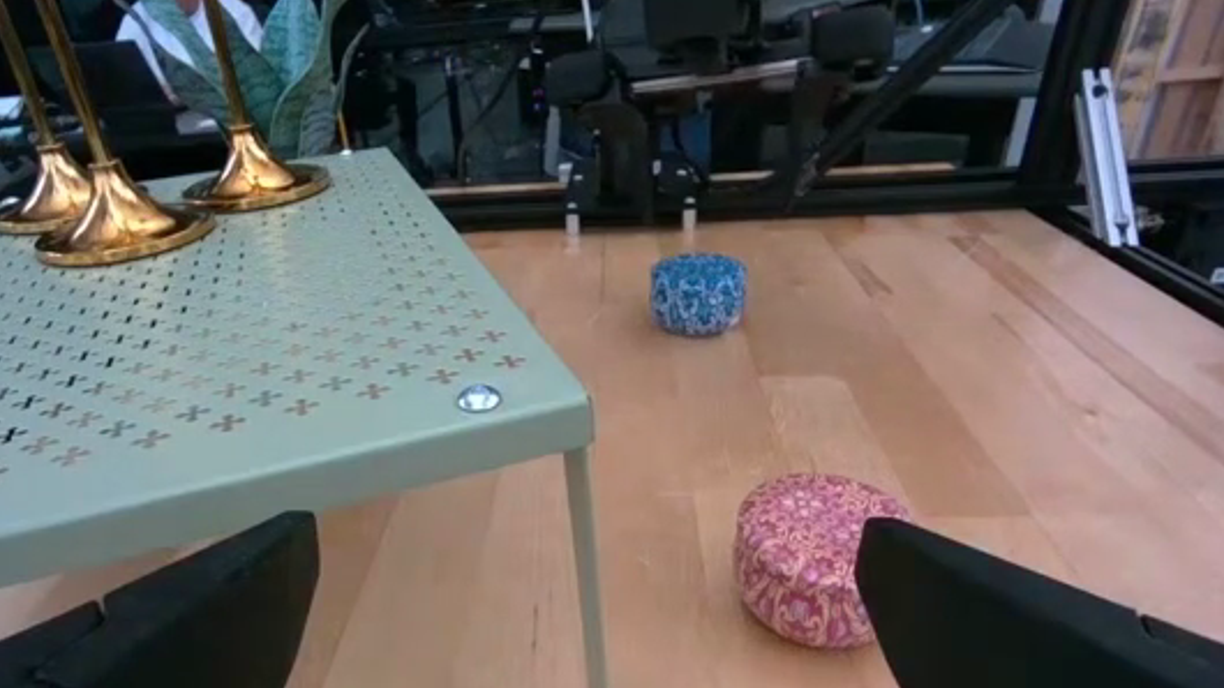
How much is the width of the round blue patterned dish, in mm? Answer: 60 mm
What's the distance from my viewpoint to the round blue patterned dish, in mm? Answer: 488 mm
